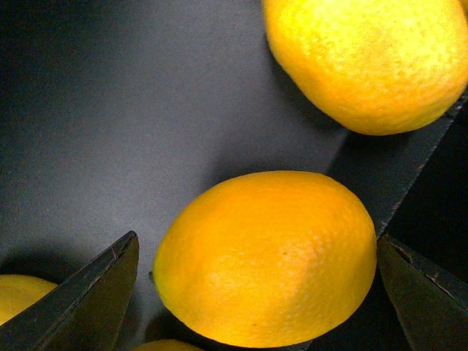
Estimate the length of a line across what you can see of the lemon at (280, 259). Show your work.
Real size ≈ 7.9 cm
Edges: (154, 259), (376, 259)
Size in pixels = 376 − 154 = 222 px
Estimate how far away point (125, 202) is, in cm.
14.8
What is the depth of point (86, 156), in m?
0.147
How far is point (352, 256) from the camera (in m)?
0.093
